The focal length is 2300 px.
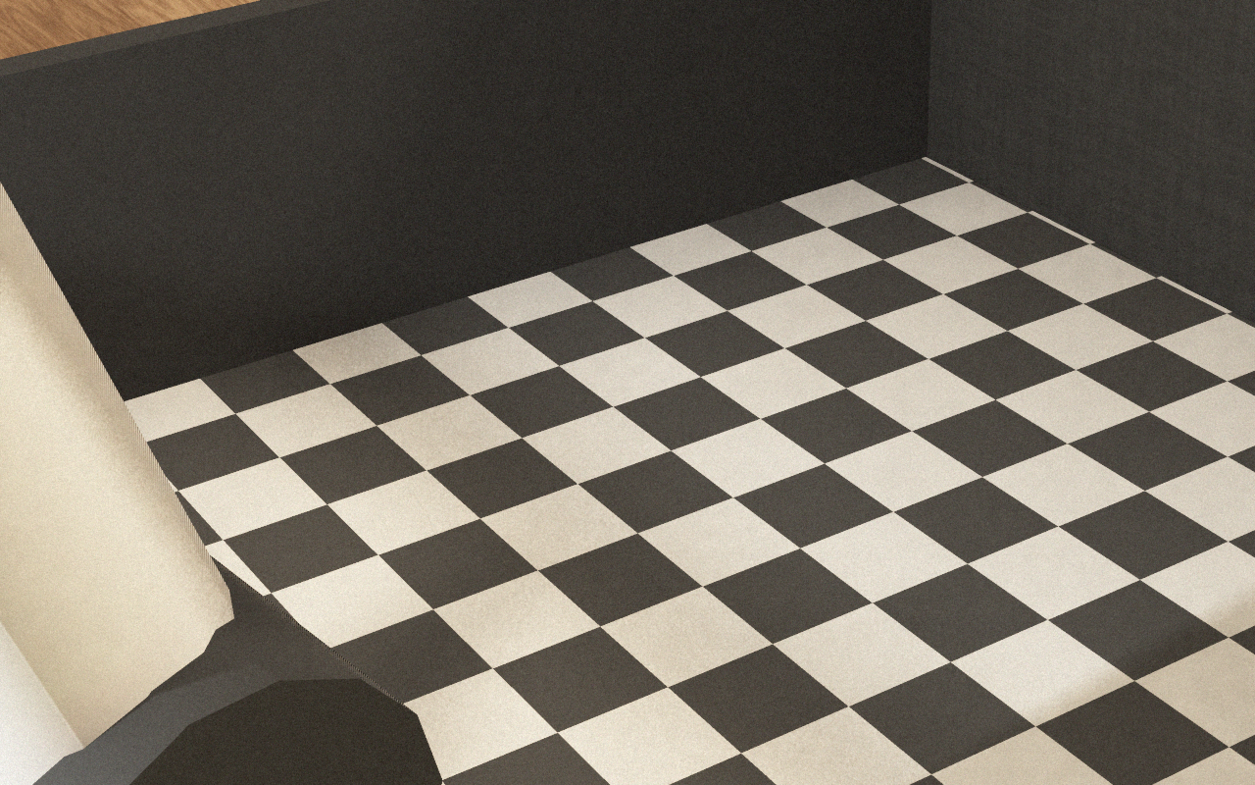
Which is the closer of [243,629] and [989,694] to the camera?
[243,629]

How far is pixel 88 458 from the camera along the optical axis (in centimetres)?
45.3

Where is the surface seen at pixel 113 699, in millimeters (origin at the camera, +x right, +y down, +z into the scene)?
(-106, 63, 473)

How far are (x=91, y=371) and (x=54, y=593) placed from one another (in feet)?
0.146

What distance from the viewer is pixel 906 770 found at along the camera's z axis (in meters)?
0.818

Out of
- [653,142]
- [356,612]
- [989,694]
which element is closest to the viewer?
[989,694]

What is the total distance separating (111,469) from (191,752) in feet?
0.200

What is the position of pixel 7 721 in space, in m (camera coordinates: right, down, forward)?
(-0.126, 0.067, 0.467)

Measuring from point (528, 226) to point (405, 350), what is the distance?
0.100 meters

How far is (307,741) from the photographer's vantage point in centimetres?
49.1

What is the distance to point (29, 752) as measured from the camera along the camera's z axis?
0.474 metres

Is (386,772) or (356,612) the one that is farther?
(356,612)

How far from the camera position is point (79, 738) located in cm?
47.3

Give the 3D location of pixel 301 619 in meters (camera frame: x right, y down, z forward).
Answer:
(-0.130, 0.090, 0.914)

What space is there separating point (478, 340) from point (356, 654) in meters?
0.261

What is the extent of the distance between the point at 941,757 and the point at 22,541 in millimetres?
455

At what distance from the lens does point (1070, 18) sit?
3.791 ft

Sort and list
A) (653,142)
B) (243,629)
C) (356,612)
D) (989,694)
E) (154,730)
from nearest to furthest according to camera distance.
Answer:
1. (154,730)
2. (243,629)
3. (989,694)
4. (356,612)
5. (653,142)

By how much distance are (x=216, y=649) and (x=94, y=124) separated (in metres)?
0.568

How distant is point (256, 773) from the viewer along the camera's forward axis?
48.5 centimetres

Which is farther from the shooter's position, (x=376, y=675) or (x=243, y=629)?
(x=376, y=675)

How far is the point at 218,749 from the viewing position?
0.476m

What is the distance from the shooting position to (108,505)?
45.9 centimetres
